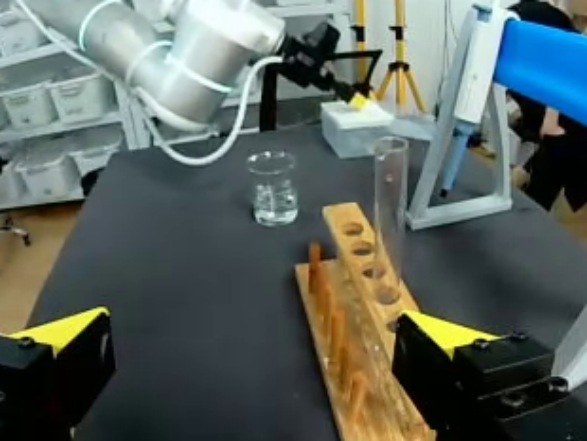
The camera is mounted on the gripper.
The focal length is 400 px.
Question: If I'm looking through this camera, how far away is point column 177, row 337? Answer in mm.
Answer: 373 mm

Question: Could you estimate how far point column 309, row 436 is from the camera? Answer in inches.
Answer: 11.1 in

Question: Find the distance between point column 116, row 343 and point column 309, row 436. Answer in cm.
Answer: 21.3 cm

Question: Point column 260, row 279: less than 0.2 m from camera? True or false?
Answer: false

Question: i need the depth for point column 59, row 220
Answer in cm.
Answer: 199.6 cm

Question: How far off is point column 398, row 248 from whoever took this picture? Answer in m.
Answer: 0.265 m

